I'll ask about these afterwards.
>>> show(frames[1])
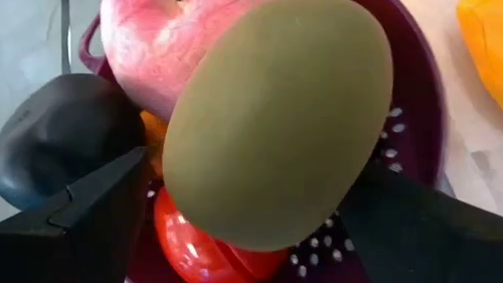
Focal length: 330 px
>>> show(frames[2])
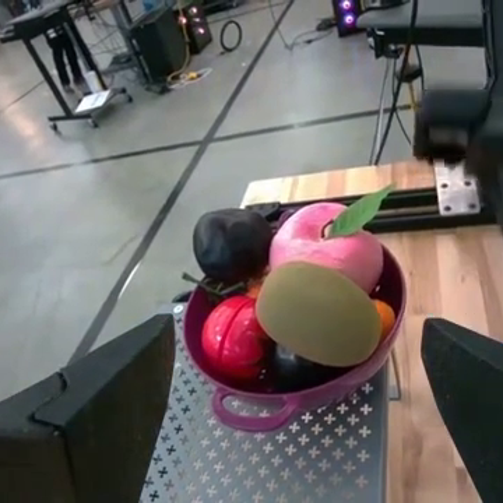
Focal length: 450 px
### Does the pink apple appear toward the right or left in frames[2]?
right

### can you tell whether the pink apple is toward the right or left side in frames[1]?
left

